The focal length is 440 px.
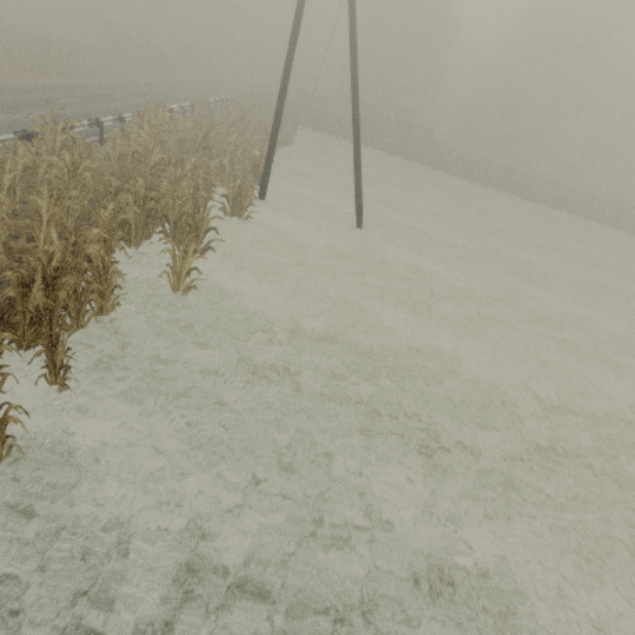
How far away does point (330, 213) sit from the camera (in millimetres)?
18868

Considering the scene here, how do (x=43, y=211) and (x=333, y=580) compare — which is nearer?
(x=333, y=580)

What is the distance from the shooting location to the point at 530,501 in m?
6.88

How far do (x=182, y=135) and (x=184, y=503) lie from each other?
18.1m

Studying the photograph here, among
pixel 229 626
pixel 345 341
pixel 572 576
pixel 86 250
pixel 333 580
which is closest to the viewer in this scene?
pixel 229 626

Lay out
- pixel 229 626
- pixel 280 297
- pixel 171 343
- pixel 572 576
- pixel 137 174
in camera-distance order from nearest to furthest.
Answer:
pixel 229 626 → pixel 572 576 → pixel 171 343 → pixel 280 297 → pixel 137 174

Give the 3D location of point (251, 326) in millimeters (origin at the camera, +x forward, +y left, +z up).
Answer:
(9330, 1352, -173)

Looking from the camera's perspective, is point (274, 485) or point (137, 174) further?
point (137, 174)

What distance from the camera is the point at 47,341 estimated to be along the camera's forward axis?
6046 millimetres

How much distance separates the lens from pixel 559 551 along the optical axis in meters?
6.18

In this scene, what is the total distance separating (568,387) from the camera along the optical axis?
34.0 ft

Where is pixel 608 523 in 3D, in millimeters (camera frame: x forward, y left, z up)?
(6850, -4615, -3264)

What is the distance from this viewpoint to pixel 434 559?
5.61 meters

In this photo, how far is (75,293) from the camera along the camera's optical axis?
6894 mm

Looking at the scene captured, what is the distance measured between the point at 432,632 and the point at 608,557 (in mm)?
3299

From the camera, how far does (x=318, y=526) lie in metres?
5.64

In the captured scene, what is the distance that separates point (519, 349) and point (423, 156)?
29.5 m

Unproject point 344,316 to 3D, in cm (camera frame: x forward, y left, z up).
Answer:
(1072, -67, 3)

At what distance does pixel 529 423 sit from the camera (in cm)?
872

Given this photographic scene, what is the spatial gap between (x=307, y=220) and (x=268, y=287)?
6.75 m

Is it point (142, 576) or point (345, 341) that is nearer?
point (142, 576)
